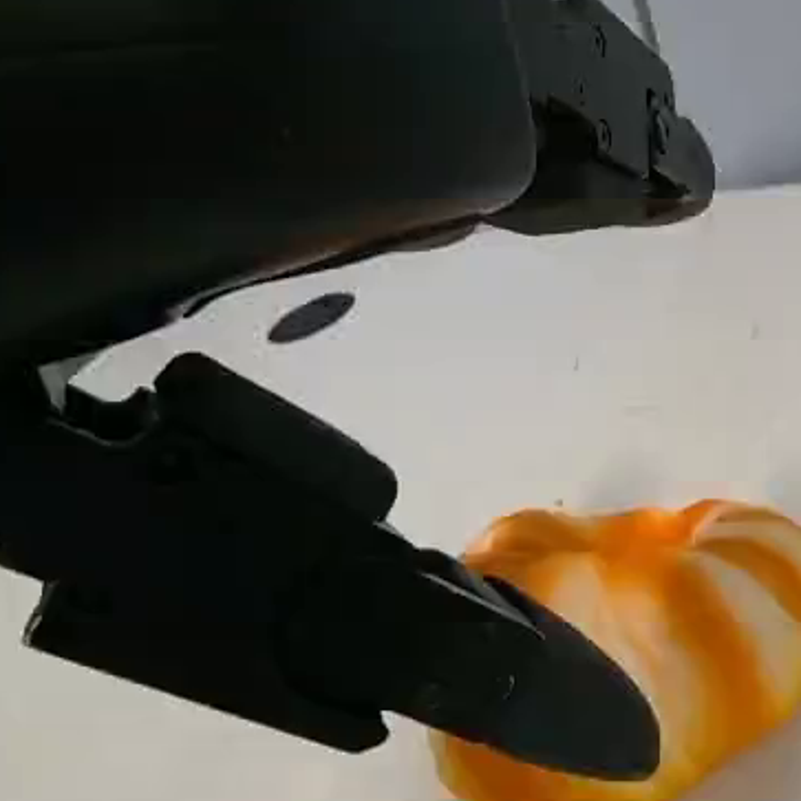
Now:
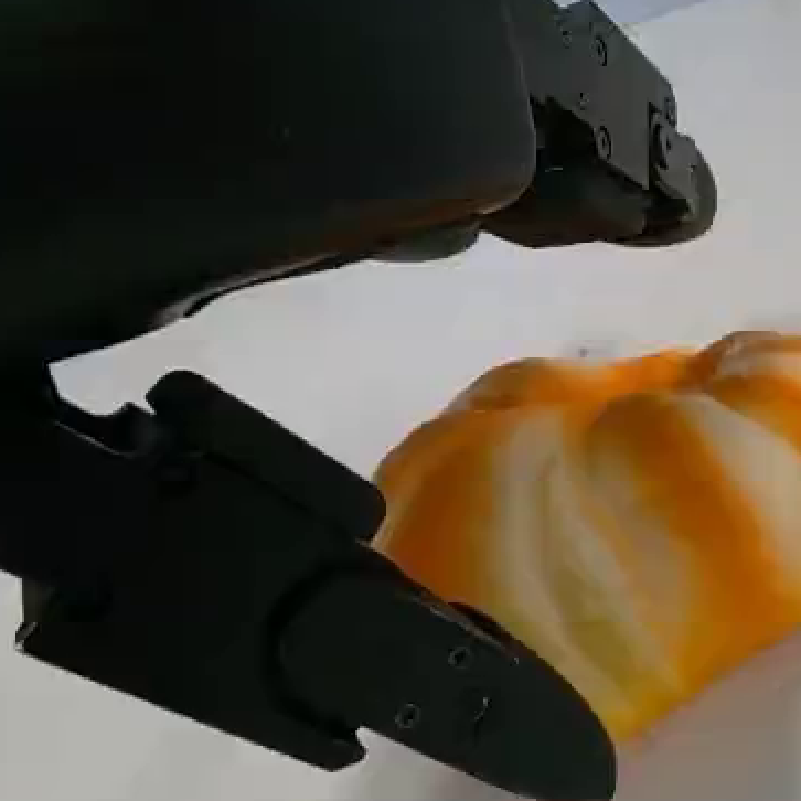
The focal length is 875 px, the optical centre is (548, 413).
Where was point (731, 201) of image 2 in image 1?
[680, 383]
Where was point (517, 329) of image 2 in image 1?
[499, 476]
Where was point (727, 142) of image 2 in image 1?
[672, 330]
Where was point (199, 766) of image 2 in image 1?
out of view
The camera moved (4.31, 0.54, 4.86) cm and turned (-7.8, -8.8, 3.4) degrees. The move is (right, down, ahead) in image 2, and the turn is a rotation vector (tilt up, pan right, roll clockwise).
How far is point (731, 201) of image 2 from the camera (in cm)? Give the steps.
In image 1: (680, 383)
Lens distortion: small
With the camera's turn undone = (680, 383) rotated by (7.8, 8.8, -3.4) degrees = (819, 247)
Shift in x = 819 - 731 = 88 px
Pixels from centre = 819 - 548 = 271 px
Depth = (focal length * move right - pixels from centre * move ahead) / shift = (875 * 4.31 - 271 * 4.86) / 88 = (3771.25 - 1317.06) / 88 = 2454.19 / 88 = 27.9 cm
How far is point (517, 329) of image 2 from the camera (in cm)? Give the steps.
In image 1: (499, 476)
Lens distortion: small
With the camera's turn undone = (499, 476) rotated by (7.8, 8.8, -3.4) degrees = (634, 355)
Shift in x = 634 - 517 = 117 px
Pixels from centre = 634 - 548 = 86 px
Depth = (focal length * move right - pixels from centre * move ahead) / shift = (875 * 4.31 - 86 * 4.86) / 117 = (3771.25 - 417.96) / 117 = 3353.29 / 117 = 28.7 cm
